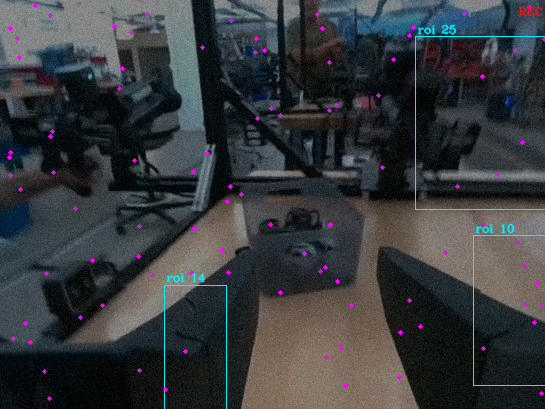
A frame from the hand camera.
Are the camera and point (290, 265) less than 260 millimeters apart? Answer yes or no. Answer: no
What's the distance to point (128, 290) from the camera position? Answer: Estimated at 461 millimeters.
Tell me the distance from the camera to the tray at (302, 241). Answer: Depth: 418 millimeters.
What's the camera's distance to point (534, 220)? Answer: Estimated at 557 millimeters.
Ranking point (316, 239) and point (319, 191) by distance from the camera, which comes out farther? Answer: I think point (319, 191).
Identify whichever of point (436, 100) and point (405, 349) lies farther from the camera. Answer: My answer is point (436, 100).
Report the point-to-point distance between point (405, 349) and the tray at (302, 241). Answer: Roughly 330 millimeters.
